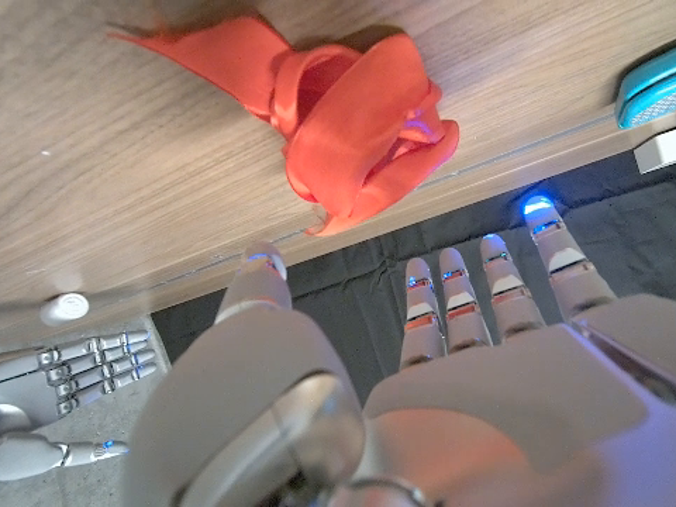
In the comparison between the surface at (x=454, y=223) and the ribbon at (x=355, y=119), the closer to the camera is the ribbon at (x=355, y=119).
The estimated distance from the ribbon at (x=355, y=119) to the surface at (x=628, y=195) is 71.9 centimetres.
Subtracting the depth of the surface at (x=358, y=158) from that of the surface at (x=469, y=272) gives 55.4 centimetres.
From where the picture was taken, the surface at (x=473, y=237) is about 68.6 centimetres away.
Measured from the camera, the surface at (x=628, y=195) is 55.9 centimetres away.
